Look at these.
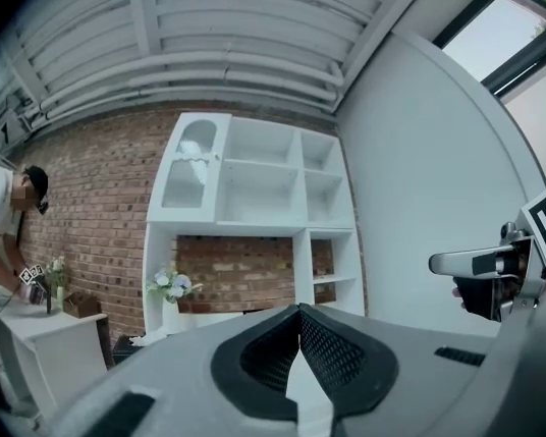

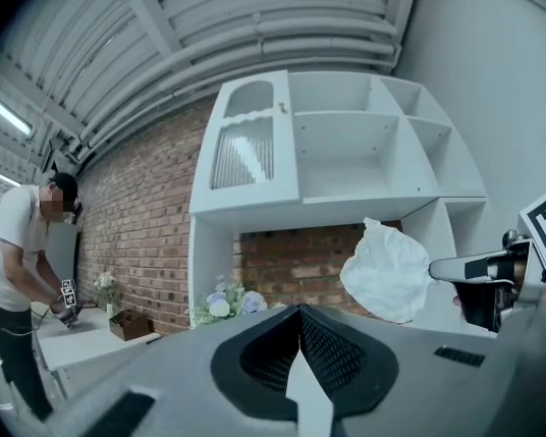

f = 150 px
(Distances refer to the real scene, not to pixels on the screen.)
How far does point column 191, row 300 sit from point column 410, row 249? About 463 mm apart.
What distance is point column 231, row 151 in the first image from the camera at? Roughly 926 mm.
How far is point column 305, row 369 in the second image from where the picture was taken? About 353 mm from the camera.
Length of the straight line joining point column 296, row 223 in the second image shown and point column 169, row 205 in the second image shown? My estimate is 759 mm.
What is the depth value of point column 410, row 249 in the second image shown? Estimated at 150 mm.
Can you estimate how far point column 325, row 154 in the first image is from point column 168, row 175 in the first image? Approximately 974 mm.
